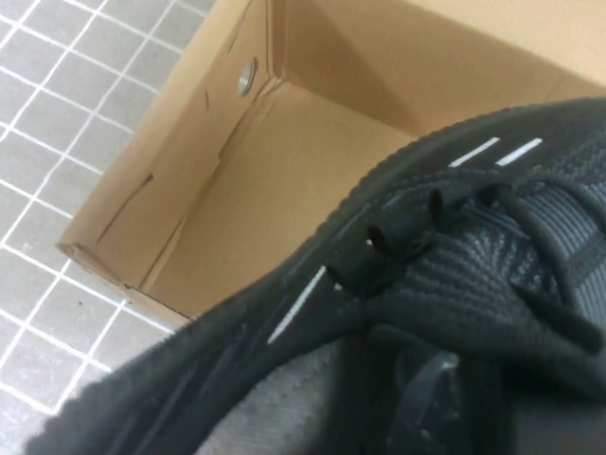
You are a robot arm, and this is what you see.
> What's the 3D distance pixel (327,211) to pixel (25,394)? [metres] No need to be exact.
That's roughly 0.24 m.
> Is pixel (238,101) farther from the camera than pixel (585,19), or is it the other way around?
Looks like pixel (238,101).
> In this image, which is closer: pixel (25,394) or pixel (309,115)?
It looks like pixel (25,394) is nearer.
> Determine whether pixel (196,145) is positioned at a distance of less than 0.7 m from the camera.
Yep
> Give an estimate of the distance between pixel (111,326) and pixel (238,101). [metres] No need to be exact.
About 0.18 m, straight-line.
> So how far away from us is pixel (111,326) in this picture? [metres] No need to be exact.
Estimated at 0.39 m.
